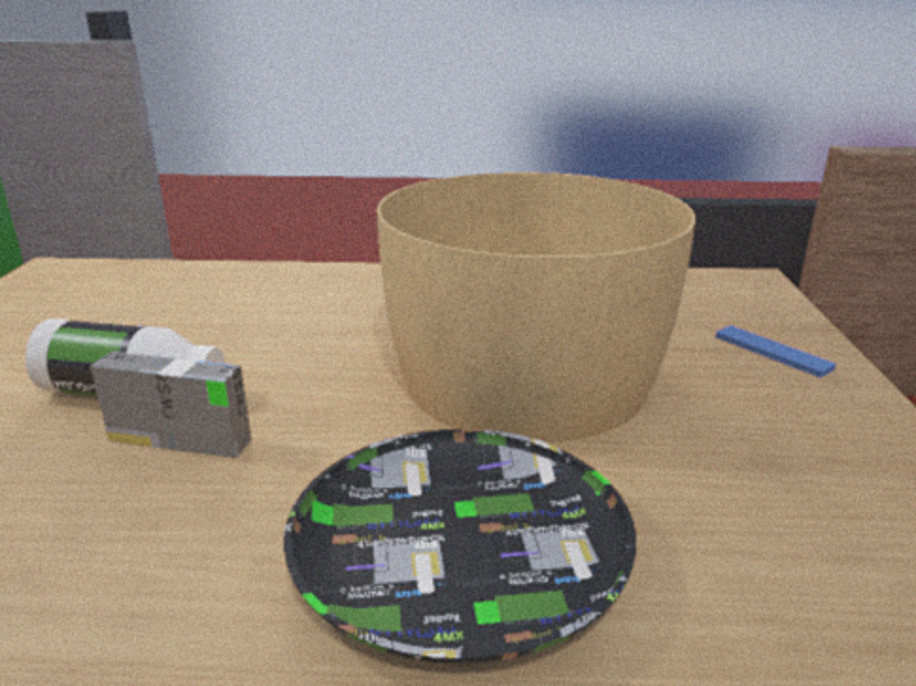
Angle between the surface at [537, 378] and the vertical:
8 degrees
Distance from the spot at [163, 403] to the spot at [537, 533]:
23.1 cm
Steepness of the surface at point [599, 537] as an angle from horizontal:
23 degrees
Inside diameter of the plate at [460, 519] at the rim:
16.3 cm
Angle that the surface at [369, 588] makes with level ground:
0 degrees
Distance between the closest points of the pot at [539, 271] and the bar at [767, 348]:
8.3 cm
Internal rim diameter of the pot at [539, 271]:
19.8 cm
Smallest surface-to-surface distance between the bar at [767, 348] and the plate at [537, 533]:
23.4 cm
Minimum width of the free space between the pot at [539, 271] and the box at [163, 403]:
9.8 cm
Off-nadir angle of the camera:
65 degrees
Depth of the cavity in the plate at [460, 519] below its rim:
1.4 cm
